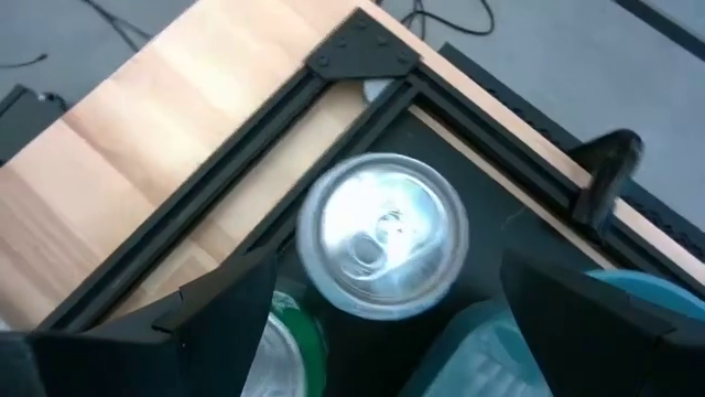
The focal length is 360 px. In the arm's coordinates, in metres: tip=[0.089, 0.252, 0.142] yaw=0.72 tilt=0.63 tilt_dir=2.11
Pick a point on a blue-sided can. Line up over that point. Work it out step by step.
Blue-sided can: at (383, 234)
Spot straight below the gripper: (376, 268)
Offset right in the picture ≈ 0.003 m
Offset up in the picture ≈ 0.012 m
Picture right, in the arm's axes = (cos(yaw), sin(yaw)) = (cos(0.72), sin(0.72)) = (0.752, 0.659)
Picture up, in the arm's axes = (-sin(yaw), cos(yaw)) = (-0.659, 0.752)
Move = offset right × picture right + offset up × picture up = 0.003 × (0.752, 0.659) + 0.012 × (-0.659, 0.752) = (-0.006, 0.011) m
New position = tip + move = (0.089, 0.252) + (-0.006, 0.011) = (0.083, 0.263) m
Distance to move = √((-0.006)² + 0.011²) = 0.013 m
Lined up to begin with (within 0.02 m)? 0.013 < 0.02, so yes
